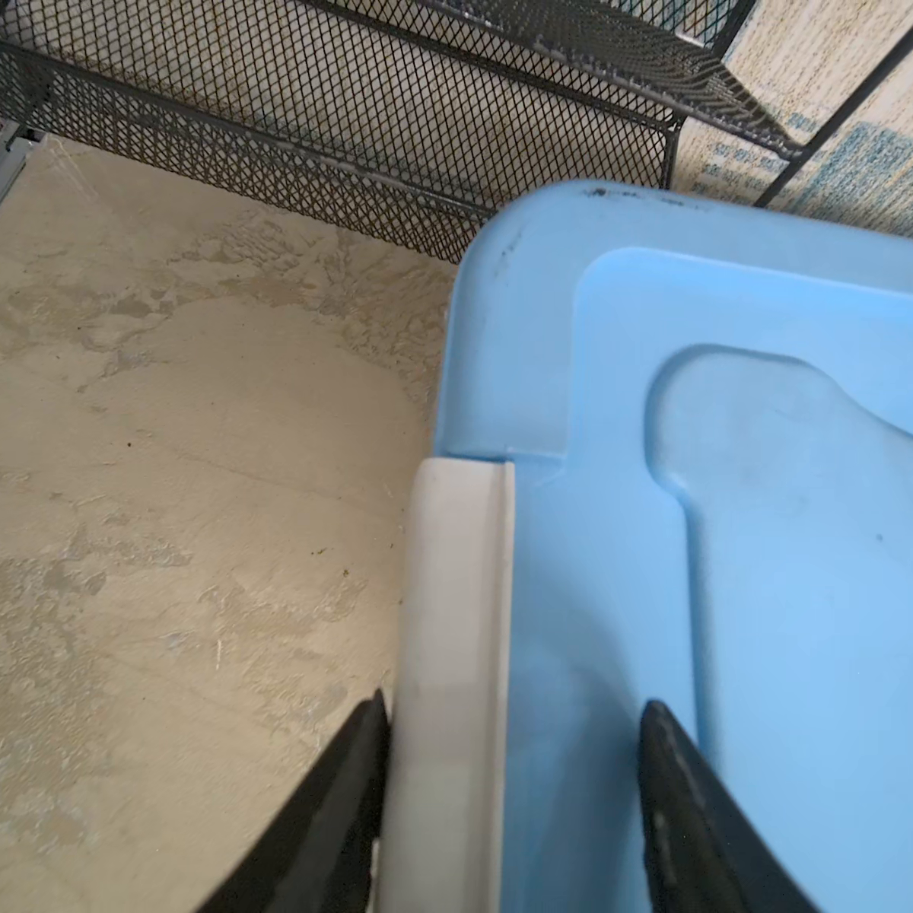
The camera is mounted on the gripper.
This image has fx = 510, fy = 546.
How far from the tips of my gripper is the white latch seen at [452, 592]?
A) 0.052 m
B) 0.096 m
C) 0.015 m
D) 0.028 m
D
